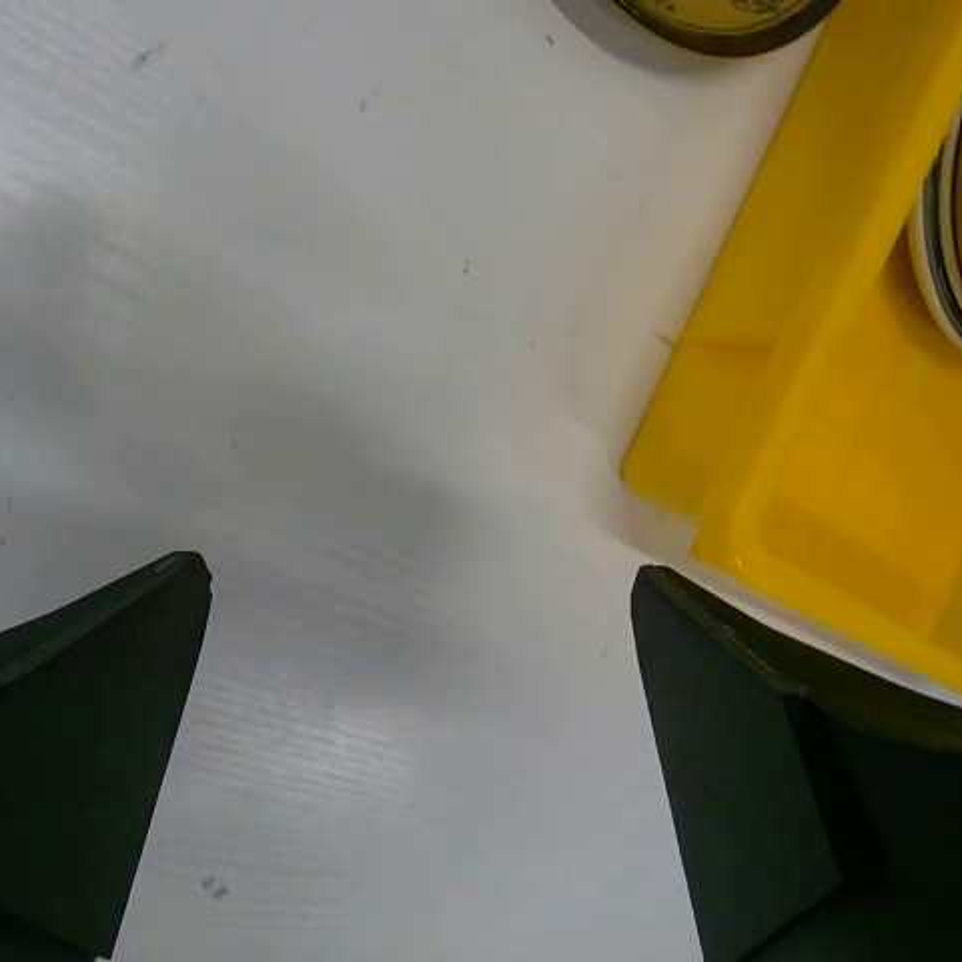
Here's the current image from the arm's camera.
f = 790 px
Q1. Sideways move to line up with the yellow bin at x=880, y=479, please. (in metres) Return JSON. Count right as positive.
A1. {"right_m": 0.186}

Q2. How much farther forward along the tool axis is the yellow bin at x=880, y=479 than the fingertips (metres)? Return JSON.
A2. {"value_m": 0.129}

